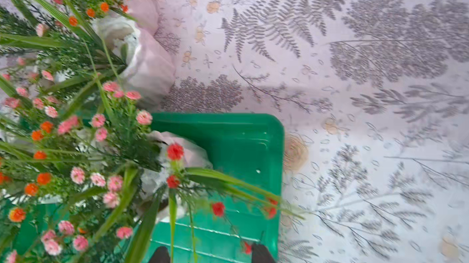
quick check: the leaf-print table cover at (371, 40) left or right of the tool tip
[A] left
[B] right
[B] right

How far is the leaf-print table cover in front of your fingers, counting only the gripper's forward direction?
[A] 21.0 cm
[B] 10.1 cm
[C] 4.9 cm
[A] 21.0 cm

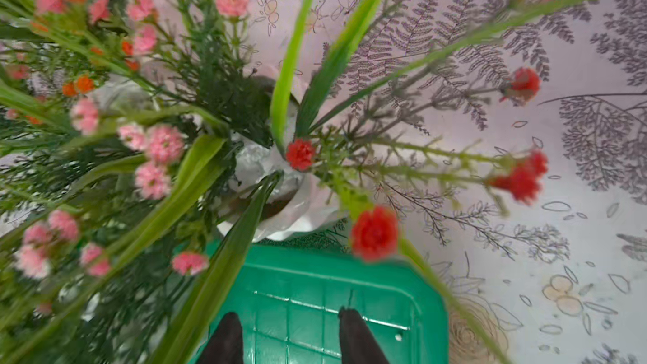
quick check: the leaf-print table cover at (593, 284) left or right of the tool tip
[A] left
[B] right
[B] right

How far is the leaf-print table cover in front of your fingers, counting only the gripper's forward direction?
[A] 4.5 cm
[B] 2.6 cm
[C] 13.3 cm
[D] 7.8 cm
[A] 4.5 cm

